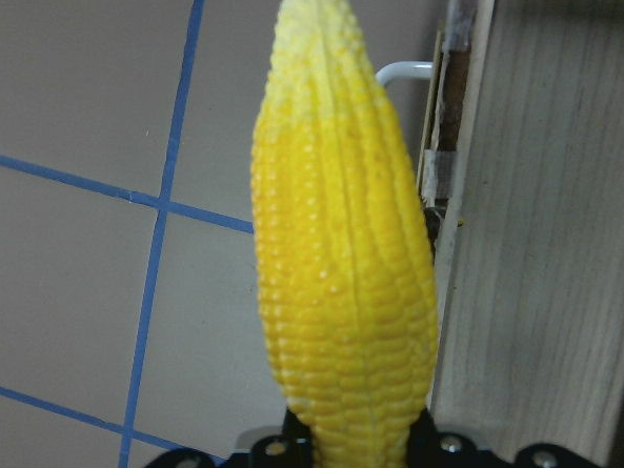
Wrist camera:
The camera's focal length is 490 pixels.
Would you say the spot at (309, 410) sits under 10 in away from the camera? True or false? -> true
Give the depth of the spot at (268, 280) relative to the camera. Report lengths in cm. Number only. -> 12.4
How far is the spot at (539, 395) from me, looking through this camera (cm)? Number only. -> 29.2
